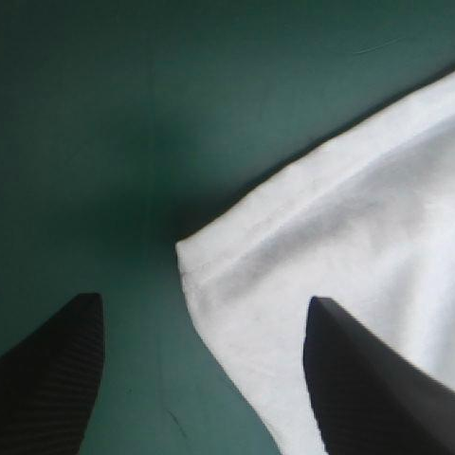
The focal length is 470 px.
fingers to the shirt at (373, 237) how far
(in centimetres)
9.2 cm.
